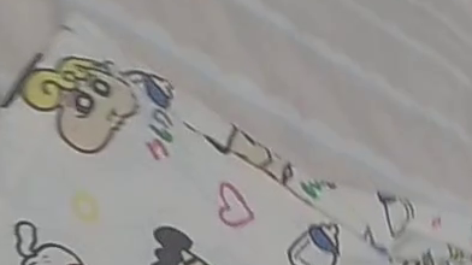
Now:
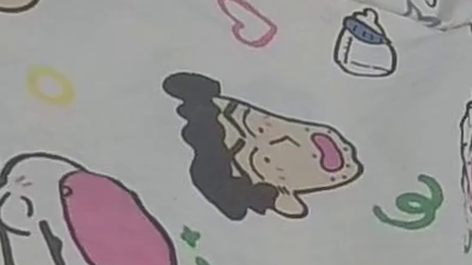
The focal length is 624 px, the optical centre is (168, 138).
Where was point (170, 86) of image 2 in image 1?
[158, 233]
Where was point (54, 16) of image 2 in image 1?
[106, 163]
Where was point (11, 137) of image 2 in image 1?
[50, 231]
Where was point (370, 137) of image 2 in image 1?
out of view
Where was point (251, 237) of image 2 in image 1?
out of view
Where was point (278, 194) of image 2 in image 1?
out of view
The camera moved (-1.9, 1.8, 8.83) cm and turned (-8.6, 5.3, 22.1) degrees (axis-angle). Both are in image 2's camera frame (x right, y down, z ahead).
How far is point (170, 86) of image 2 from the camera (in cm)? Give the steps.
Match in image 1: (158, 233)
Lens distortion: small
With the camera's turn undone = (158, 233) rotated by (8.6, -5.3, -22.1) degrees = (120, 149)
Disparity in y = 149 − 86 = 63 px
Pixels from centre = 149 − 138 = 11 px
Depth = (focal length × move down − pixels from centre × move ahead) ÷ disparity = (624 × 1.8 − 11 × 8.83) ÷ 63 = (1123.2 − 97.13) ÷ 63 = 1026.07 ÷ 63 = 16.3 cm
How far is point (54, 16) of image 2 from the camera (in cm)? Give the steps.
Match in image 1: (106, 163)
Lens distortion: small
With the camera's turn undone = (106, 163) rotated by (8.6, -5.3, -22.1) degrees = (44, 104)
Disparity in y = 104 − 16 = 88 px
Pixels from centre = 104 − 138 = -34 px
Depth = (focal length × move down − pixels from centre × move ahead) ÷ disparity = (624 × 1.8 − (-34) × 8.83) ÷ 88 = (1123.2 − (-300.22)) ÷ 88 = 1423.42 ÷ 88 = 16.2 cm
